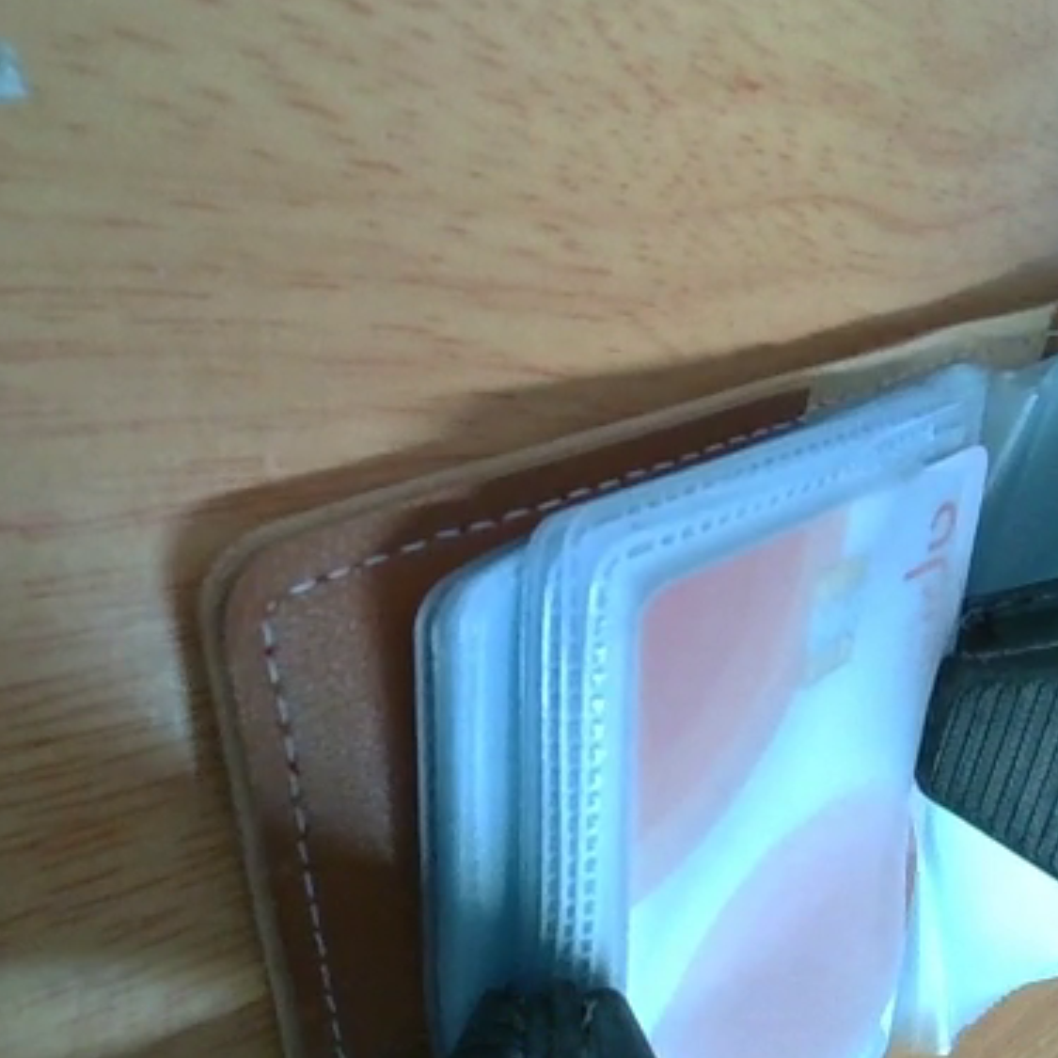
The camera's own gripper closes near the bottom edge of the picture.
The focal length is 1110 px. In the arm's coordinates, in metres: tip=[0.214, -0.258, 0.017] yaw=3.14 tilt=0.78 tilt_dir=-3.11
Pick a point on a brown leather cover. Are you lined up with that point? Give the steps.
Brown leather cover: pixel (311, 605)
Where the gripper would land if it went straight down: (479, 997)
Offset right in the image ≈ -0.015 m
Offset up in the image ≈ 0.044 m
Image right, in the arm's axes = (cos(yaw), sin(yaw)) = (cos(3.14), sin(3.14)) = (-1.000, 0.002)
Image up, in the arm's axes = (-sin(yaw), cos(yaw)) = (-0.002, -1.000)
Move = offset right × image right + offset up × image up = -0.015 × (-1.000, 0.002) + 0.044 × (-0.002, -1.000) = (0.015, -0.044) m
New position = tip + move = (0.214, -0.258) + (0.015, -0.044) = (0.229, -0.302) m
Distance to move = √(0.015² + (-0.044)²) = 0.046 m
Lined up (within 0.02 m)? 0.046 ≥ 0.02, so no
